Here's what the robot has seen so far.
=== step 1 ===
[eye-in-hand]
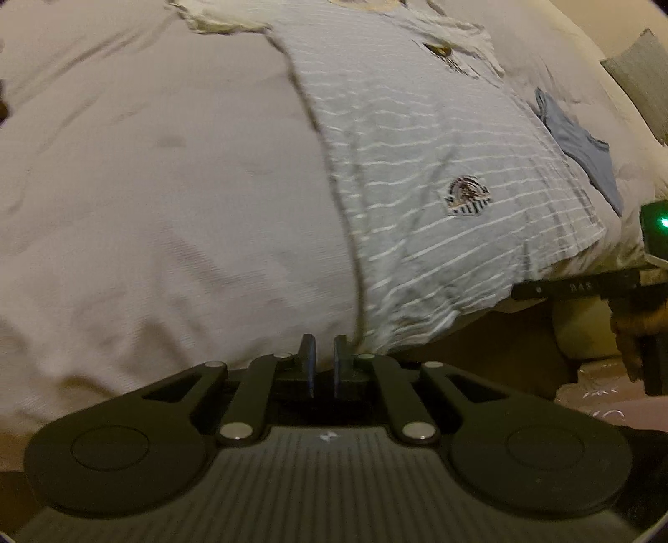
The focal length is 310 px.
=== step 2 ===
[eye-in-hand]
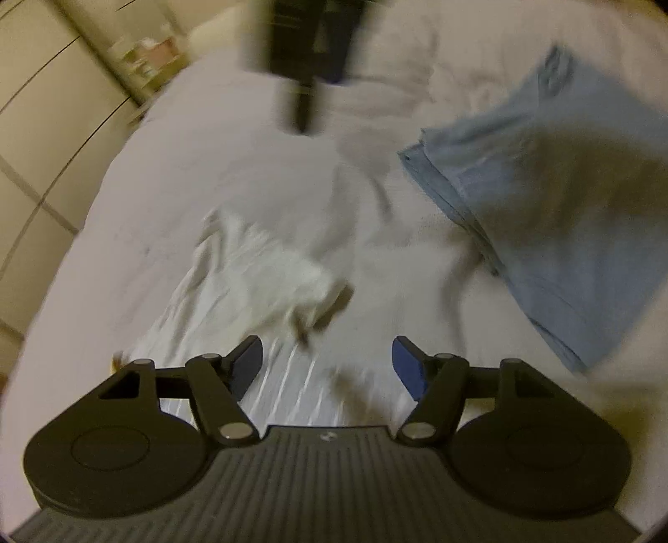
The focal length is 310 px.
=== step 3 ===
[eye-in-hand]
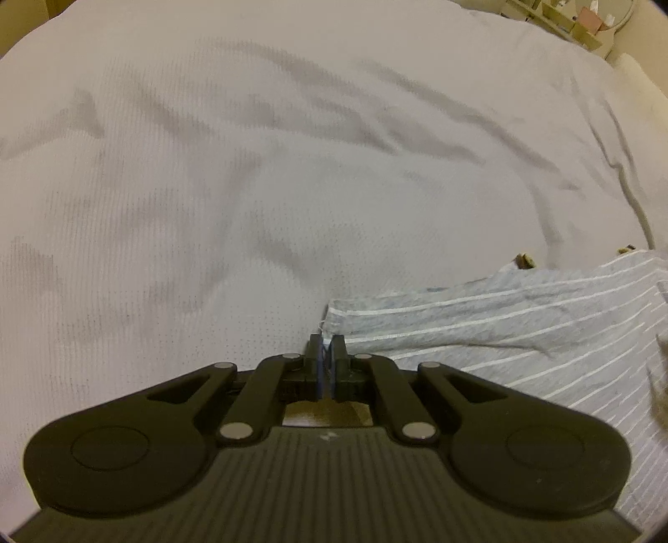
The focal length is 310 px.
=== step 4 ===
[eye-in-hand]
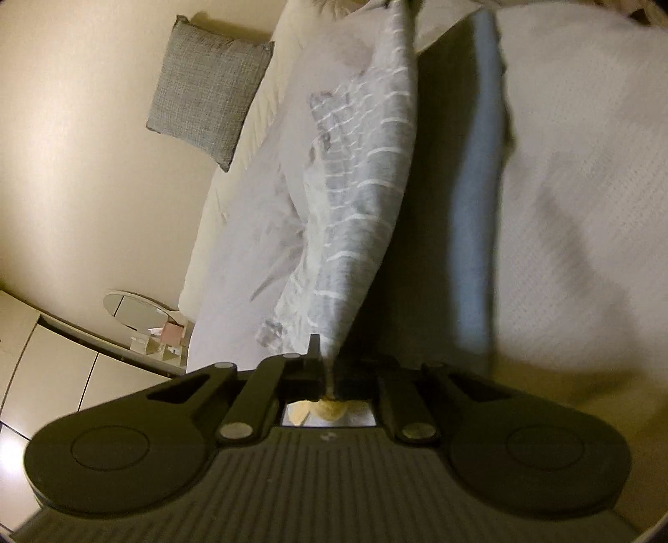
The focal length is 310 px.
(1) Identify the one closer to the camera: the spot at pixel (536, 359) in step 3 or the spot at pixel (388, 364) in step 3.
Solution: The spot at pixel (388, 364) in step 3
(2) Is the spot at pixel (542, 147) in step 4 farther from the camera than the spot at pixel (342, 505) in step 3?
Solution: Yep
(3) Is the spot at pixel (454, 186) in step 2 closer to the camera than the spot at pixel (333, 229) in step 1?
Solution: Yep
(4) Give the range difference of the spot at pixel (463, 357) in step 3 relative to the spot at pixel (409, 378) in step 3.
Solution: 6.7 centimeters
